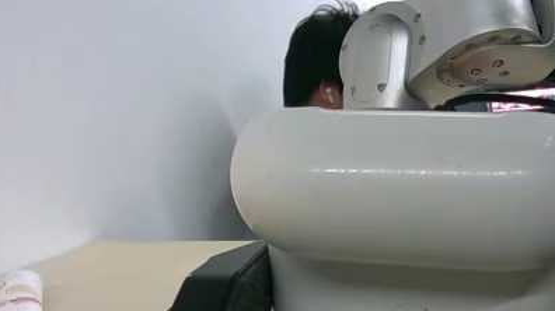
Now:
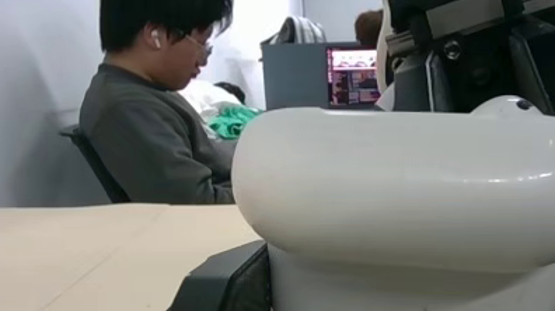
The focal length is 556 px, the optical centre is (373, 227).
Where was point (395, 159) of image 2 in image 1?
moved
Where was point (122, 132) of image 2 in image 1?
hidden
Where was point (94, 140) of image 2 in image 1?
hidden
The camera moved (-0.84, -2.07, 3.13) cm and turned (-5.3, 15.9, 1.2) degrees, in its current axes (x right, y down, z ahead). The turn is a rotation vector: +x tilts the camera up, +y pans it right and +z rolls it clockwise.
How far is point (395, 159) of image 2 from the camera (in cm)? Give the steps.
In image 1: it moved, so can't triangulate
Depth ~ 7.7 cm
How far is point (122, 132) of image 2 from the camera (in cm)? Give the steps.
In image 1: hidden, so can't triangulate
Depth ~ 86.0 cm
